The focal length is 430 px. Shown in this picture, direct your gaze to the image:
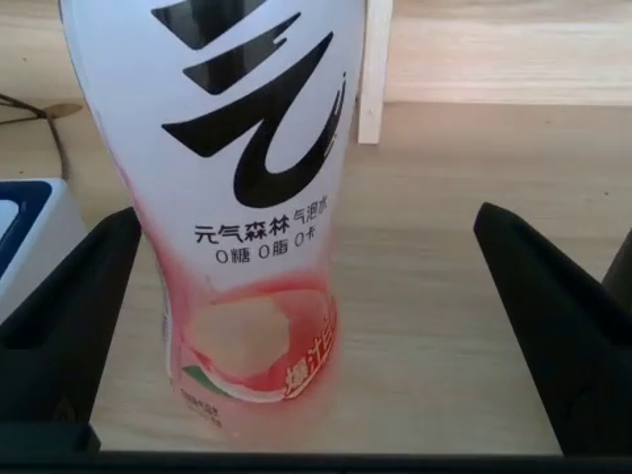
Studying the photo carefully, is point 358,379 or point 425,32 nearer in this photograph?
point 358,379

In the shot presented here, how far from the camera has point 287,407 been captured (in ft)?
0.46

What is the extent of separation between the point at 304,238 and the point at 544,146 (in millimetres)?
315

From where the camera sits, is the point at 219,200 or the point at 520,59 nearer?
the point at 219,200

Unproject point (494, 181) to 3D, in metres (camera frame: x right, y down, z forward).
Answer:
(0.125, -0.040, 0.316)

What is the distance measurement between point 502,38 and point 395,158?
153 mm

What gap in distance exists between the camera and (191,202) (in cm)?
9.0

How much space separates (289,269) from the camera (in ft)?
0.37

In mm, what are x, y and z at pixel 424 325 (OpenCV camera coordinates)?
(52, 43, 213)

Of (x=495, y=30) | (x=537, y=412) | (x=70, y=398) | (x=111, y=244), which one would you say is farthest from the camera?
(x=495, y=30)

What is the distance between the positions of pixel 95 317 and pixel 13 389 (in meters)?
0.03

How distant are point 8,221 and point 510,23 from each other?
15.66 inches

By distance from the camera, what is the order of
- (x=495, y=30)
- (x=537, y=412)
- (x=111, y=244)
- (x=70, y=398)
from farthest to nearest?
(x=495, y=30) → (x=537, y=412) → (x=111, y=244) → (x=70, y=398)

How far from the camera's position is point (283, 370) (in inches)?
5.17

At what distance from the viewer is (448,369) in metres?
0.19

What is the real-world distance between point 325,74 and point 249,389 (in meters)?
0.10

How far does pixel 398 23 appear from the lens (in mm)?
383

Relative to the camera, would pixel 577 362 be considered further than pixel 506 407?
No

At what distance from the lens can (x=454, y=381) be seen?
189mm

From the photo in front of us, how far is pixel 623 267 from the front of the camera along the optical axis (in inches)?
5.87

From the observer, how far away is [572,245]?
0.26m

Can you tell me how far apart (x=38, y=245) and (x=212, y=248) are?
11.3 centimetres

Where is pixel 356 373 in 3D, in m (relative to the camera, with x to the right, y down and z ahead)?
(0.017, 0.060, 0.191)
